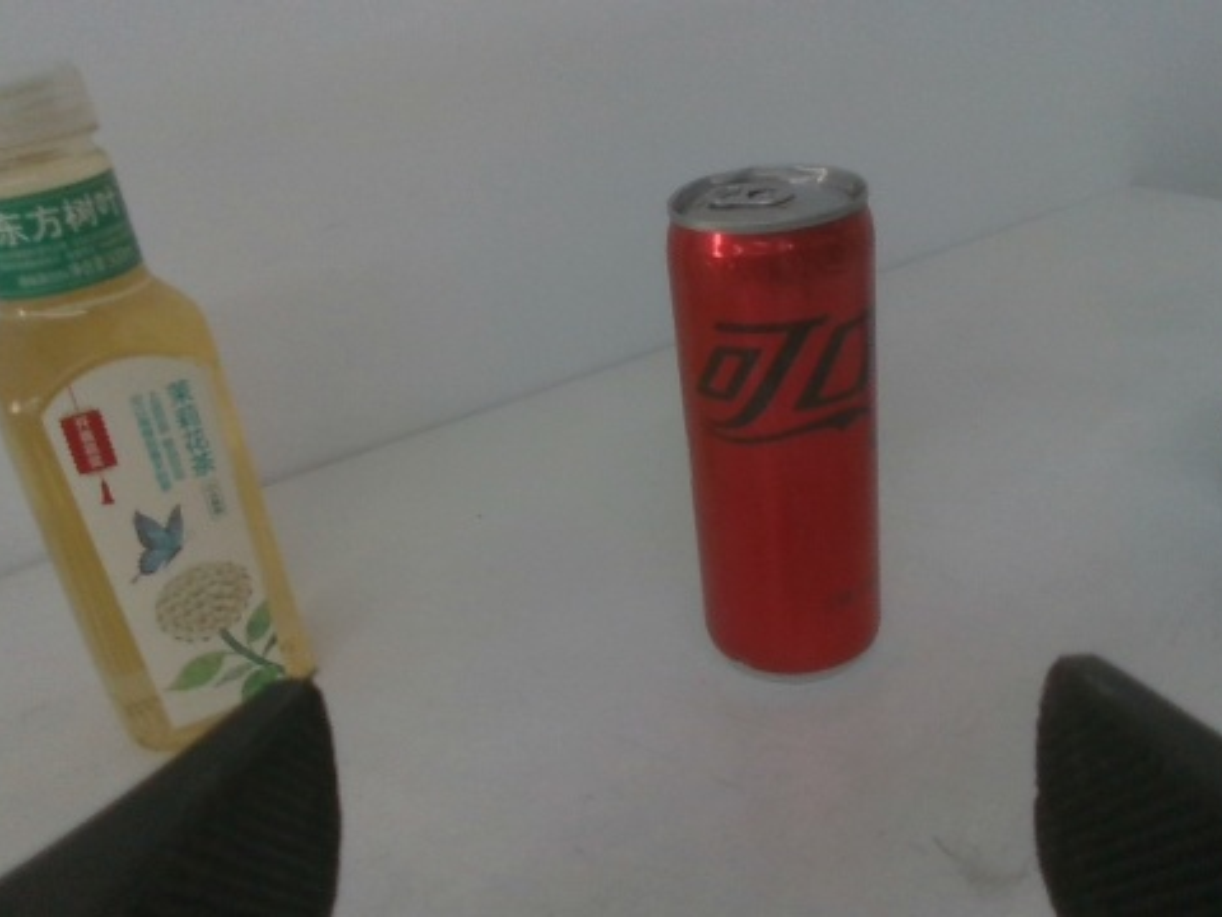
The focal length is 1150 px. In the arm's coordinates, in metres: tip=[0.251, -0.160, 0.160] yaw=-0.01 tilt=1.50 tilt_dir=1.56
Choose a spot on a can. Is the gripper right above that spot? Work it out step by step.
Can: pixel (777, 419)
Going straight down, the gripper lands: below the picture
Gap right in the picture ≈ 0.029 m
Gap up in the picture ≈ 0.188 m
Picture right, in the arm's axes = (cos(yaw), sin(yaw)) = (cos(-0.01), sin(-0.01)) = (1.000, -0.010)
Picture up, in the arm's axes = (-sin(yaw), cos(yaw)) = (0.010, 1.000)
Move = gap right * picture right + gap up * picture up = 0.029 * (1.000, -0.010) + 0.188 * (0.010, 1.000) = (0.031, 0.188) m
New position = tip + move = (0.251, -0.160) + (0.031, 0.188) = (0.282, 0.028) m
Length of the move = sqrt(0.031^2 + 0.188^2) = 0.191 m
Lined up (within 0.02 m)? 0.191 >= 0.02, so no
